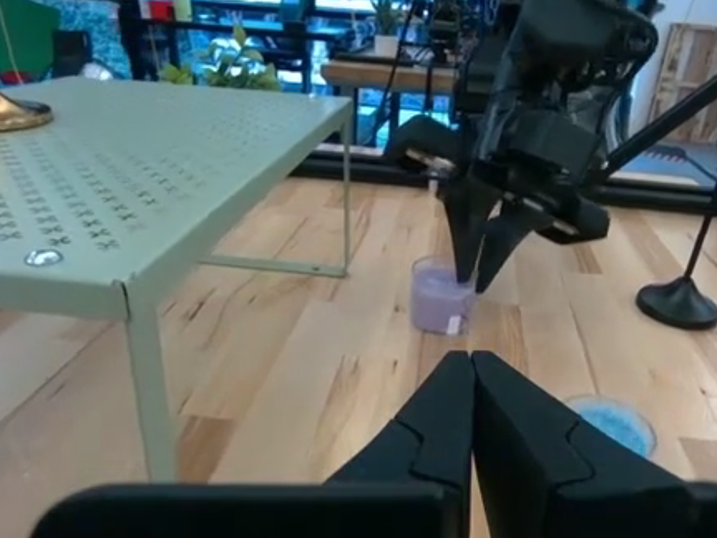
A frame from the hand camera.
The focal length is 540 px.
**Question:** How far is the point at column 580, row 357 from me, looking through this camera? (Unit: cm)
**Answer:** Looks like 39.9 centimetres.

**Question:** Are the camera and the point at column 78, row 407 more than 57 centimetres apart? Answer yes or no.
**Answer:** No.

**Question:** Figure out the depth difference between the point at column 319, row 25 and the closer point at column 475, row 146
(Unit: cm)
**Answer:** By about 383.0 centimetres.

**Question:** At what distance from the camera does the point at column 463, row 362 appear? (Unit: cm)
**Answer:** It's about 9.8 centimetres away.

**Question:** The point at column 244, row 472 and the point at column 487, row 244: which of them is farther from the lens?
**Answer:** That would be the point at column 487, row 244.

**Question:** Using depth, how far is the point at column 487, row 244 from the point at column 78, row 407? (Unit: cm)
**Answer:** Approximately 30.9 centimetres.

